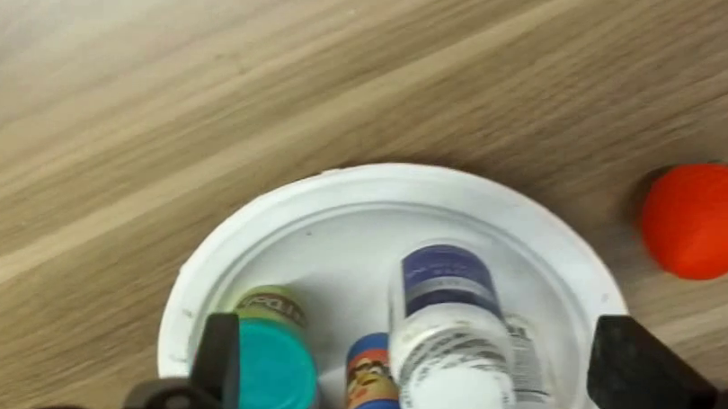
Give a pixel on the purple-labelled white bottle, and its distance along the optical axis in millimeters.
(447, 278), 264 millimeters
